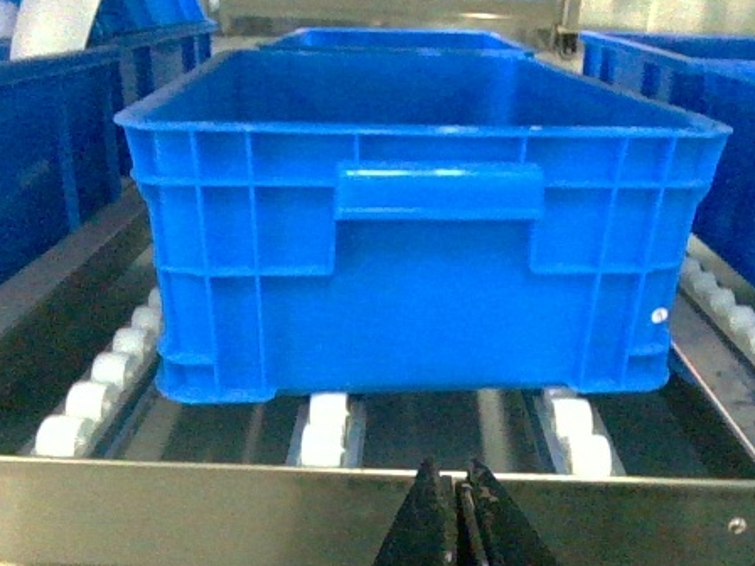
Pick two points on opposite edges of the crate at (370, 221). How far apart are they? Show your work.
True size ≈ 28.4 cm
Edges: (152, 228), (691, 213)
Size in the image = √((691 − 152)² + (228 − 213)²) = 539 px
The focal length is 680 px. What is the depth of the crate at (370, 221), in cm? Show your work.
Depth = focal length × true size / size in the image = 680 × 28.4 / 539 = 35.8 cm
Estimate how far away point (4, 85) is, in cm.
47.8
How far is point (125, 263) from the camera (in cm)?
60.7
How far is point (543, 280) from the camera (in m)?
0.373
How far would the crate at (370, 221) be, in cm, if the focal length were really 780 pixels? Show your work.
Depth = focal length × true size / size in the image = 780 × 28.4 / 539 = 41.1 cm
